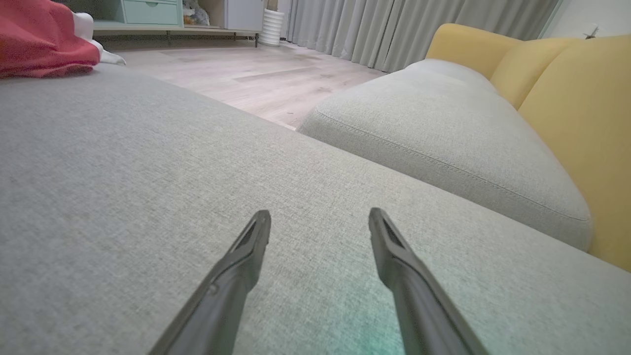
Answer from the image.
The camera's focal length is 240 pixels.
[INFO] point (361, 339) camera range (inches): 4
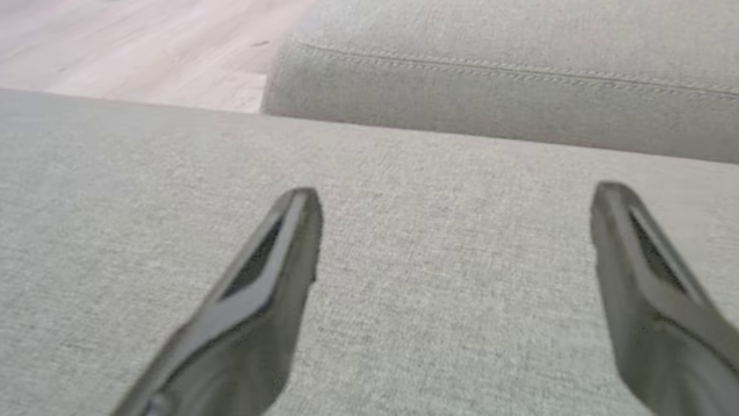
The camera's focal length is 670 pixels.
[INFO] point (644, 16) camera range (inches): 19
